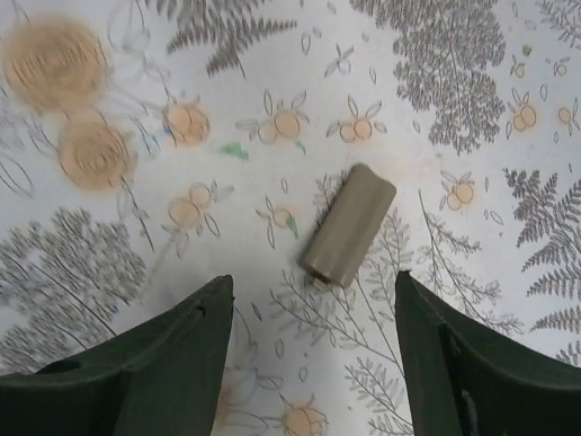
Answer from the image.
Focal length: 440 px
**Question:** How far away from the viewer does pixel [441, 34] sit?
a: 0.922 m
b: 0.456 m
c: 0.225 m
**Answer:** c

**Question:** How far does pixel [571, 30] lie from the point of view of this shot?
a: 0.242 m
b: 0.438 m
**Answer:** a

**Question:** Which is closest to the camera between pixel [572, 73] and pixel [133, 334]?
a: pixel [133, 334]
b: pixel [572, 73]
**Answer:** a

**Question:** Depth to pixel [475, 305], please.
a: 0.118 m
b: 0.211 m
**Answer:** b

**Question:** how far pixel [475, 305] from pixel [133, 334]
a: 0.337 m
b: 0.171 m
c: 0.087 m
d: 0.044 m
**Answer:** b

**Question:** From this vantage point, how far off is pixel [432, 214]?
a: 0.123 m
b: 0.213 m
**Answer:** b

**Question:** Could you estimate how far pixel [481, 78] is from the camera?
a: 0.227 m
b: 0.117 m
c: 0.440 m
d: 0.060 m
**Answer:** a

